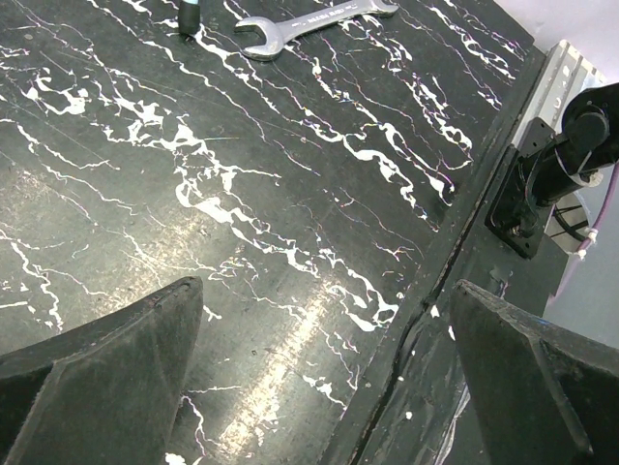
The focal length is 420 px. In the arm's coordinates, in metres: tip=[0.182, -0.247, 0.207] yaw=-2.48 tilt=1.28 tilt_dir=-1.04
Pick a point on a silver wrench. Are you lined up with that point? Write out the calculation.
Silver wrench: pixel (280, 33)
Where the gripper would land, going straight down: (226, 345)
Gap right in the image ~ 0.022 m
Gap up in the image ~ 0.307 m
Image right, in the arm's axes = (cos(yaw), sin(yaw)) = (cos(-2.48), sin(-2.48)) = (-0.789, -0.614)
Image up, in the arm's axes = (-sin(yaw), cos(yaw)) = (0.614, -0.789)
Move = gap right * image right + gap up * image up = 0.022 * (-0.789, -0.614) + 0.307 * (0.614, -0.789) = (0.171, -0.256) m
New position = tip + move = (0.182, -0.247) + (0.171, -0.256) = (0.353, -0.503) m
Length of the move = sqrt(0.171**2 + (-0.256)**2) = 0.308 m
Lined up (within 0.02 m)? 0.308 >= 0.02, so no
